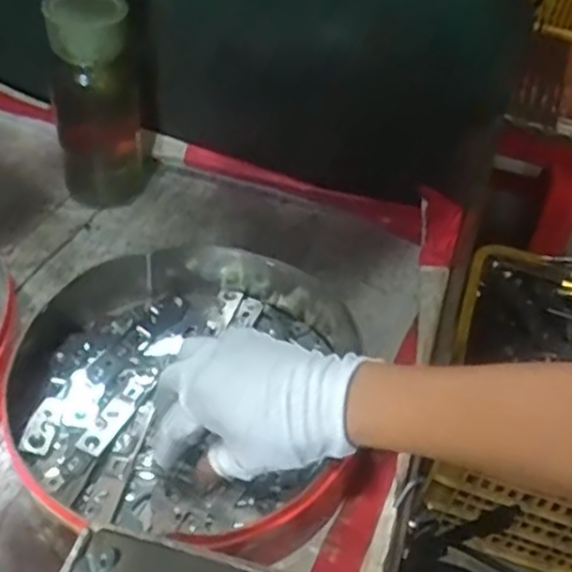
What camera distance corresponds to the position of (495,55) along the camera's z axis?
3.844ft

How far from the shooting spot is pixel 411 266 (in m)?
0.660

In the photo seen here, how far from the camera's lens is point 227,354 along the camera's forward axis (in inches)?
17.37

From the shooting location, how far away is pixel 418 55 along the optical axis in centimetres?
56.9

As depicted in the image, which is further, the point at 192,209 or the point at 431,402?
the point at 192,209

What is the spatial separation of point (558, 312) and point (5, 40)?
0.848 m

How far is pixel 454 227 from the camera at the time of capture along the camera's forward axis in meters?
0.655

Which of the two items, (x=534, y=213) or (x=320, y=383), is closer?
(x=320, y=383)

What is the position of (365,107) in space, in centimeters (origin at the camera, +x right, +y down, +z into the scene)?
(7.0, -15.7, 64.1)

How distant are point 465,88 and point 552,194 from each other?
108.6cm

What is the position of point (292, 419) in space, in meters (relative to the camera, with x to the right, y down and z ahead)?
(0.004, 0.077, 0.412)

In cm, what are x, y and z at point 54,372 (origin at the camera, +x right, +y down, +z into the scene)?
(-17.0, 6.4, 52.8)

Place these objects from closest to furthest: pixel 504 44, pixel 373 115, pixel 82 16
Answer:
pixel 82 16
pixel 373 115
pixel 504 44

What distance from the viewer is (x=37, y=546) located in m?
0.452

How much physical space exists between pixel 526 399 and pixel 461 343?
28.09 inches

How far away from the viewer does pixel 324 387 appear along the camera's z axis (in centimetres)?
41.9

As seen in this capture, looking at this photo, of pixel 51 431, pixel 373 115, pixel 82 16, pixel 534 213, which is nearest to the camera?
pixel 51 431

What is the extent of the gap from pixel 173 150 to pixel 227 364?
329 mm

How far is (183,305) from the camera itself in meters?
0.594

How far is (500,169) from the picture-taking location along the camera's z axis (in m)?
1.494

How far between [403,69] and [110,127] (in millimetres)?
261

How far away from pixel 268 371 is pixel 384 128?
1.029 ft

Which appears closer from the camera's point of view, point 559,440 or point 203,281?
point 559,440
